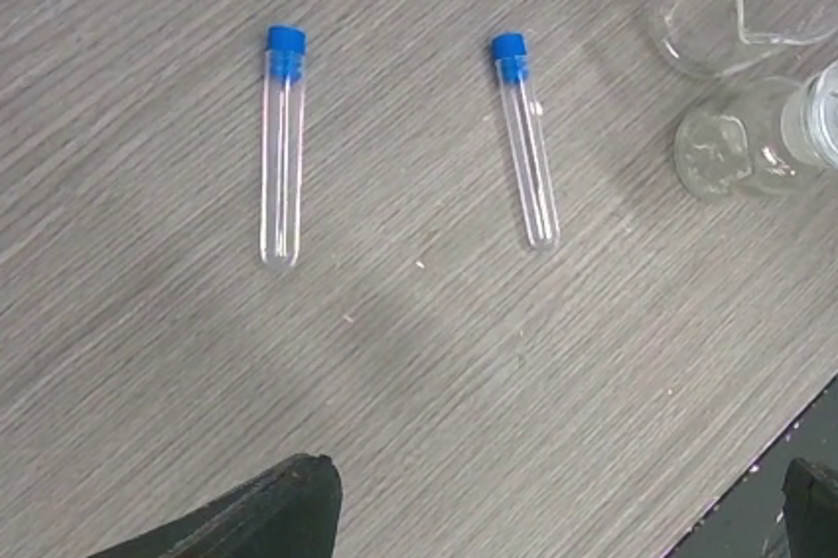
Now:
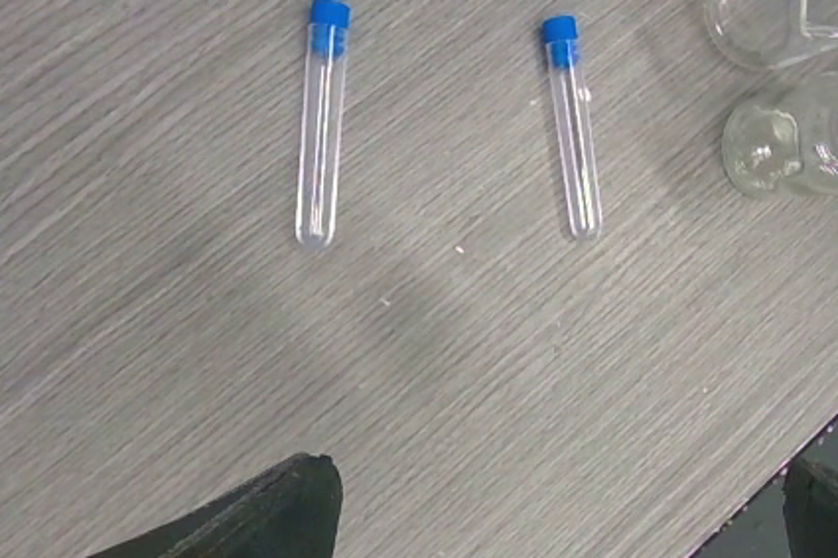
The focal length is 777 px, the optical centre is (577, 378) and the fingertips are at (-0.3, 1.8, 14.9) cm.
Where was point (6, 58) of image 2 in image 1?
out of view
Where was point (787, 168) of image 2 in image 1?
[739, 172]
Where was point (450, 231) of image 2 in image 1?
[410, 247]
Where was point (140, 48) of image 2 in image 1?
[95, 80]
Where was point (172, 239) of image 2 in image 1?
[134, 265]
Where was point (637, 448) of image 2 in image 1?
[606, 452]
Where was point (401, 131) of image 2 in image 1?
[357, 150]
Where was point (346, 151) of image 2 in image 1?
[305, 173]
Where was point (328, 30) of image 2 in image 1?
[285, 57]
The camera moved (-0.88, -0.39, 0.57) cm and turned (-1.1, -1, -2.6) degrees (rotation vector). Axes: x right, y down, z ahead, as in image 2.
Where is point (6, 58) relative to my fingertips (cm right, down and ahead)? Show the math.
Same point in image 1: out of view, so can't triangulate
Estimated depth: about 23.8 cm
Right of the camera: about -17.7 cm
Down from the camera: about -10.0 cm
Offset = (right, down, depth) - fingertips = (-17.7, -10.0, 23.8) - (-0.3, 1.8, 14.9) = (-17.4, -11.8, 8.9) cm
Would closing now pinch that exact spot? no
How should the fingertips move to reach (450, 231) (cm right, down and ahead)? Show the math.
Same point in image 1: (410, 247)
Lens distortion: small
With the camera's turn undone = (410, 247) rotated by (1.1, 1, 2.6) degrees = (430, 225)
Parallax in x = 430 - 450 = -20 px
Pixels from centre = 430 - 577 = -147 px
Depth = (focal length * move right - pixels from centre * move ahead) / parallax = (777 * (-0.88) - (-147) * 0.57) / (-20) = (-683.76 - (-83.79)) / (-20) = -599.97 / (-20) = 30.0 cm
Right of the camera = (x - centre x) * depth / focal length = (450 - 577) * 30.0 / 777 = -4.9 cm
Down from the camera = (y - centre y) * depth / focal length = (231 - 378) * 30.0 / 777 = -5.7 cm
Offset = (right, down, depth) - fingertips = (-4.9, -5.7, 30.0) - (-0.3, 1.8, 14.9) = (-4.6, -7.5, 15.1) cm
Would closing now pinch that exact spot? no
